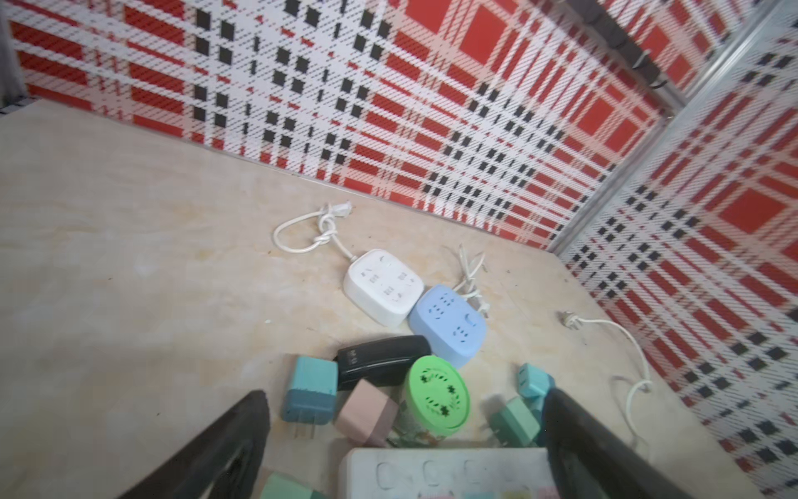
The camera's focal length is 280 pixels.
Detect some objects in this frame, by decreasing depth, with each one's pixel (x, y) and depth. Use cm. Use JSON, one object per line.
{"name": "white cable", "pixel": [470, 270], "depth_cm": 57.1}
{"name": "white cable", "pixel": [571, 320], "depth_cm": 56.7}
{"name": "white cable", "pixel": [326, 225], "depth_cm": 43.2}
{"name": "white square power strip", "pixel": [378, 282], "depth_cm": 37.6}
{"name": "teal plug adapter", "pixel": [533, 383], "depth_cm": 37.6}
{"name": "blue power strip", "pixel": [455, 332], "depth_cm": 37.2}
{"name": "green cube charger", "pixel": [515, 426], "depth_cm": 31.2}
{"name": "green lidded container", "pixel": [434, 403], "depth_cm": 26.2}
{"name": "pink cube charger", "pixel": [368, 416], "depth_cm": 25.0}
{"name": "white power strip", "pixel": [364, 473], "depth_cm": 21.4}

